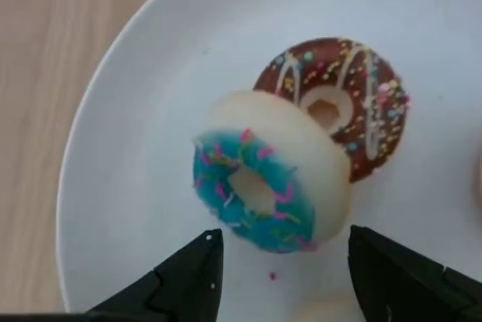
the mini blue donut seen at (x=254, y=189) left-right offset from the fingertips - left: 0.4 inches
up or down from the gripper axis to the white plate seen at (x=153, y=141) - up
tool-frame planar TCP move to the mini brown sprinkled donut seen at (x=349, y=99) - right: 0.7 inches, then up: 1.7 inches
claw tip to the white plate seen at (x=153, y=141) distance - 2.1 inches
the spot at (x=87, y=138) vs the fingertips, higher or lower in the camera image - higher
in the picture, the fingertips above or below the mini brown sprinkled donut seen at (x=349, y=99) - below
